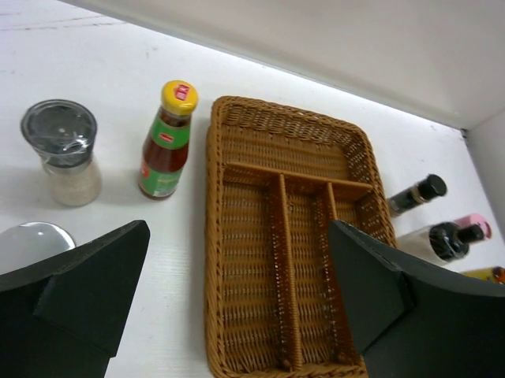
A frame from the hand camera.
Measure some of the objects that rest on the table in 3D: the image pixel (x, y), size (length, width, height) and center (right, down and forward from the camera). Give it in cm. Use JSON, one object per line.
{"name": "glass jar", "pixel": [62, 133], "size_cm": [6.2, 5.9, 13.2], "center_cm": [-20.3, -3.0, 33.5]}
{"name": "red sauce bottle", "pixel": [166, 145], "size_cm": [4.5, 4.2, 19.0], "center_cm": [-10.3, -3.6, 34.9]}

